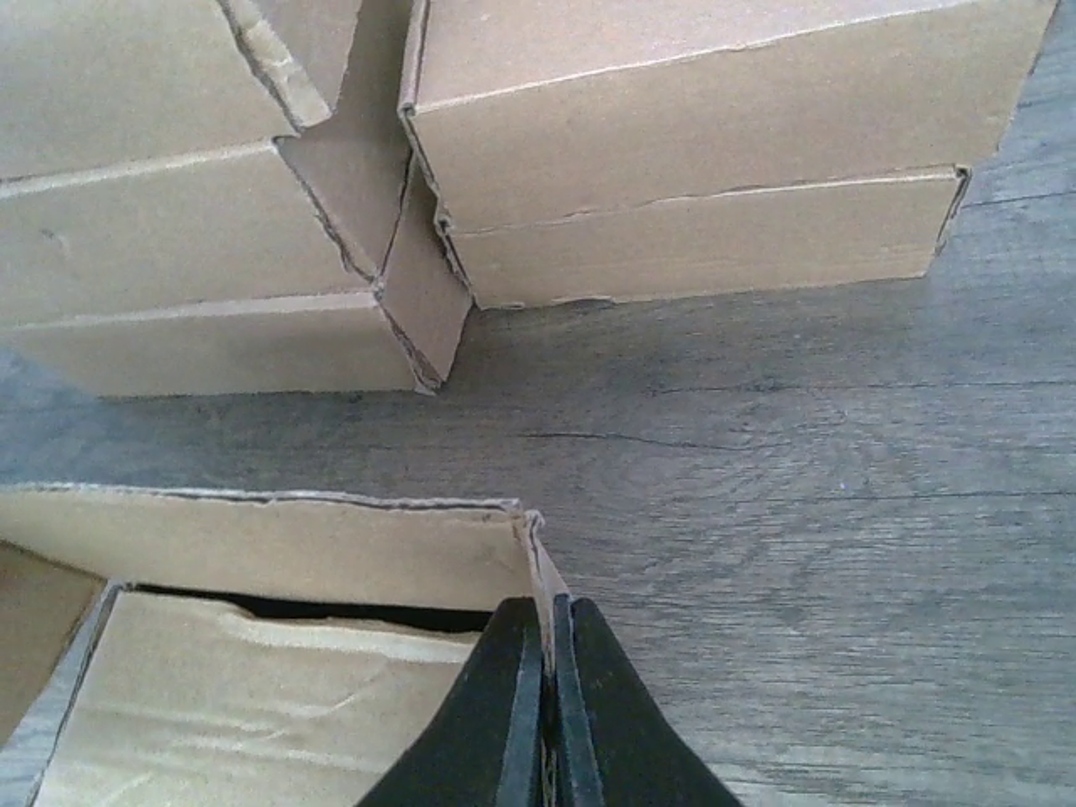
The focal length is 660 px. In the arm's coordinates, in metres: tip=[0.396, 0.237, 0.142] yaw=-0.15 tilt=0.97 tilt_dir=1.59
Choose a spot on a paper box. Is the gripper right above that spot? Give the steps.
Paper box: at (550, 110)
Going straight down, the gripper lands at: (545, 640)
Gap right in the picture ≈ -0.006 m
Gap up in the picture ≈ 0.158 m
Picture right, in the arm's axes = (cos(yaw), sin(yaw)) = (cos(-0.15), sin(-0.15)) = (0.989, -0.149)
Picture up, in the arm's axes = (-sin(yaw), cos(yaw)) = (0.149, 0.989)
Move = gap right * picture right + gap up * picture up = -0.006 * (0.989, -0.149) + 0.158 * (0.149, 0.989) = (0.018, 0.157) m
Goal = tip + move = (0.396, 0.237) + (0.018, 0.157) = (0.414, 0.394) m
Length of the move = sqrt(0.018^2 + 0.157^2) = 0.158 m
Lined up (within 0.02 m)? 0.158 >= 0.02, so no
